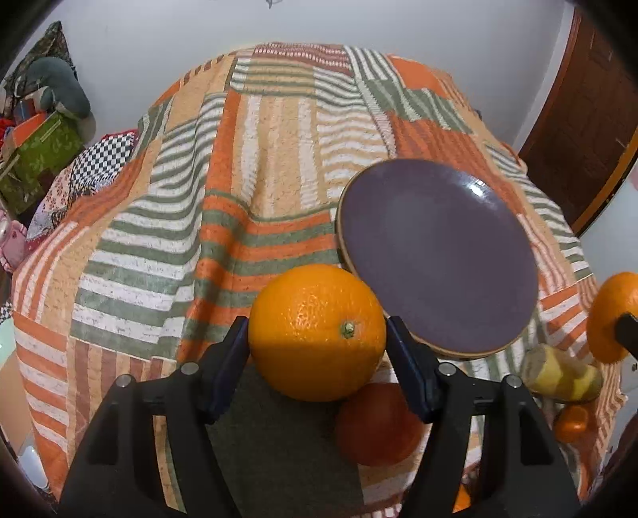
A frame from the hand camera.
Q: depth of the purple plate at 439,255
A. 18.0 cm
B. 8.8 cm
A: A
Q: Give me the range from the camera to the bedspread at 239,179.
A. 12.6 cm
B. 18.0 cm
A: B
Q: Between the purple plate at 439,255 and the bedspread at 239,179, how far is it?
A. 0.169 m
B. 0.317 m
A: A
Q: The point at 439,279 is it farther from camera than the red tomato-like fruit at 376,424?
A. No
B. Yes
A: B
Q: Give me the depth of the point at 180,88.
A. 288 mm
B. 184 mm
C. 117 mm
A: A
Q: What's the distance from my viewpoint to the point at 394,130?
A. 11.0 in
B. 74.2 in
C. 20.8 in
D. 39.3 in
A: A
